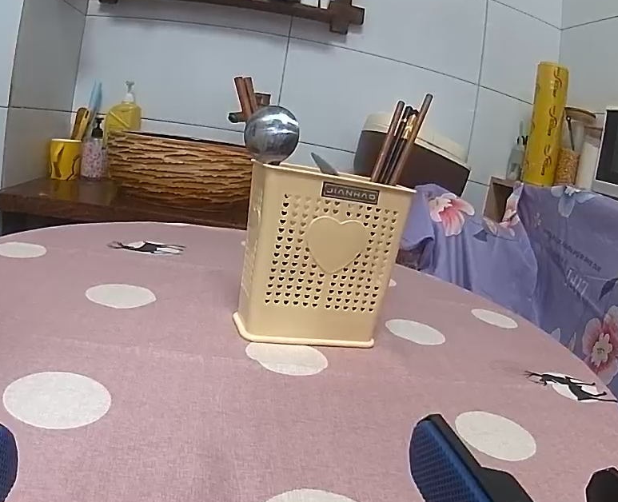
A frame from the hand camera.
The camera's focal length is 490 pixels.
[request] At what distance from the camera does the point at (567, 288) appear?
[reply] 1.00 m
[request] 0.8 m — is the point at (228, 43) closer than that to the camera?
[reply] no
[request] What distance is the point at (608, 402) from the camera at?
[reply] 0.44 m
[request] depth of the point at (116, 80)
[reply] 1.27 m
